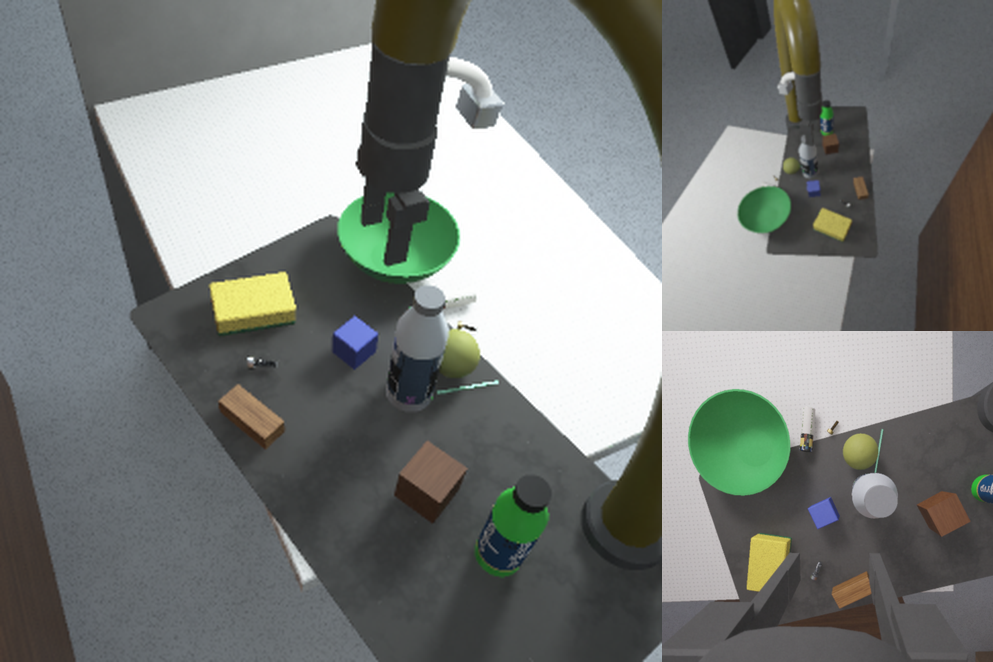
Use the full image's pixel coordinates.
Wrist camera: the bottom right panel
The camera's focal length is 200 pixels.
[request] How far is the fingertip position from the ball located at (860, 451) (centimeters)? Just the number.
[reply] 19.2
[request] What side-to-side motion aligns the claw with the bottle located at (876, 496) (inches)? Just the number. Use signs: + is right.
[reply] 1.4
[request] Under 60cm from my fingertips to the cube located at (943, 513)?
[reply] yes
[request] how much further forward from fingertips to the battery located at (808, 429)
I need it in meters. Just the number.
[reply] 0.200
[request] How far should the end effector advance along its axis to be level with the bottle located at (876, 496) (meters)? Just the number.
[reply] 0.051
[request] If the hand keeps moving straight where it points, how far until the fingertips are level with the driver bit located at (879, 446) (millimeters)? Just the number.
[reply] 216
